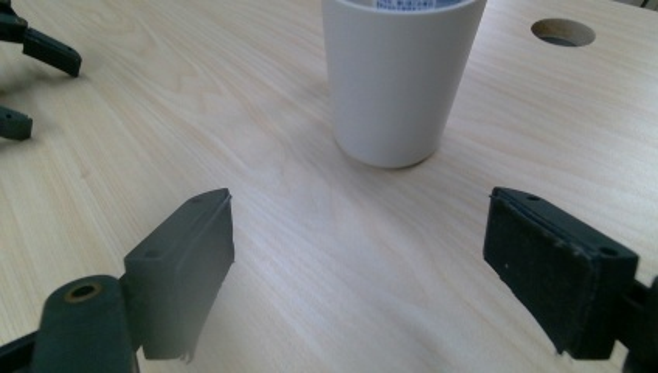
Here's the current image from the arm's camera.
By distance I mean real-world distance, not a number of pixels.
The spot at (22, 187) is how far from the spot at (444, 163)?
Best guess: 0.27m.
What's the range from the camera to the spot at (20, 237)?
Roughly 0.19m.
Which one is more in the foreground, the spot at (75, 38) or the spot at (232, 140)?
The spot at (232, 140), I think.
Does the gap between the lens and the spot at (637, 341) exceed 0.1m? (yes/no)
no
